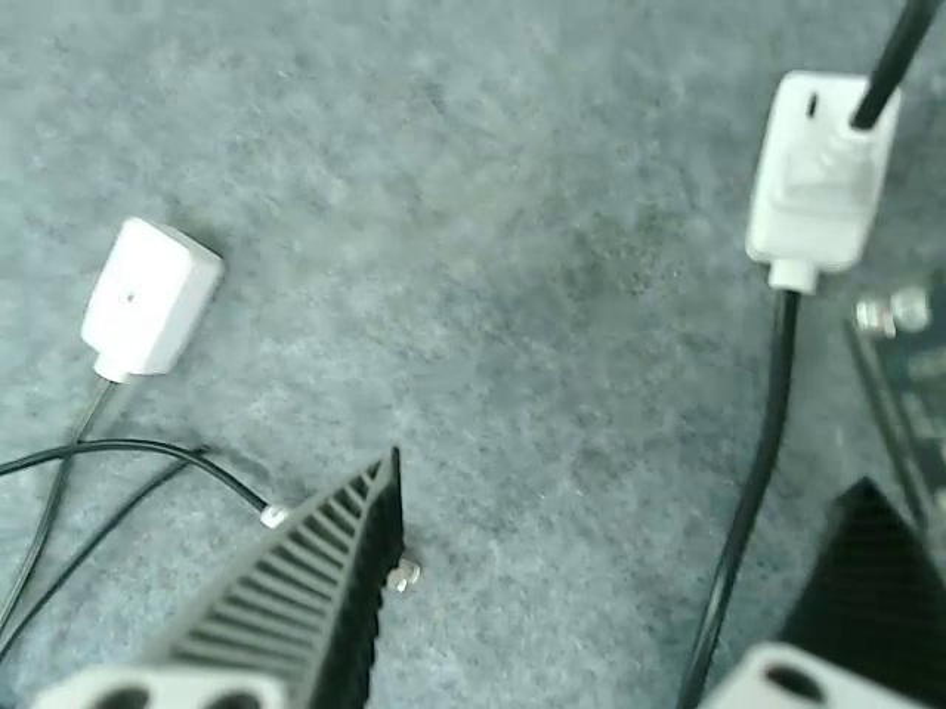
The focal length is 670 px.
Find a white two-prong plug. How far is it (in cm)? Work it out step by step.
Location: (822, 169)
Endpoints: (795, 290), (843, 75)
Size in the image = √((843 - 795)² + (290 - 75)²) = 220 px
Physical size ≈ 5.9 cm
Distance from the camera = focal length × physical size / size in the image = 670 × 5.9 / 220 = 18.0 cm
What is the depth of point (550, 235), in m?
0.22
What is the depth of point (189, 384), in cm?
24.1
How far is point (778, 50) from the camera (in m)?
0.20
